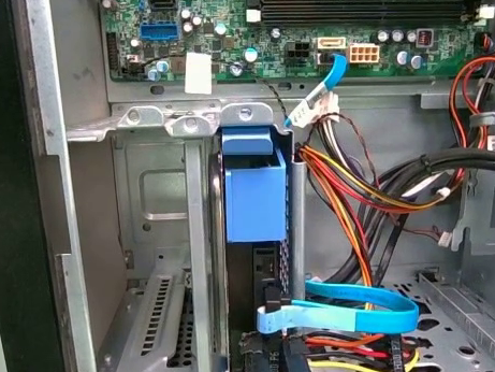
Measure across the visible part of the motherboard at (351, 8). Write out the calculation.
True size ~ 23.2 cm
Edges: (101, 8), (493, 8)
Size in the image = 493 - 101 = 392 px
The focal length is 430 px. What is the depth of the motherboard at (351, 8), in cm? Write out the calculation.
Depth = focal length * true size / size in the image = 430 * 23.2 / 392 = 25.4 cm
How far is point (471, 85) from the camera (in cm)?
28.2
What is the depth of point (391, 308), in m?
0.20
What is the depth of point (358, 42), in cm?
26.7
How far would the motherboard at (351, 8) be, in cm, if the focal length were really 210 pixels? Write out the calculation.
Depth = focal length * true size / size in the image = 210 * 23.2 / 392 = 12.4 cm
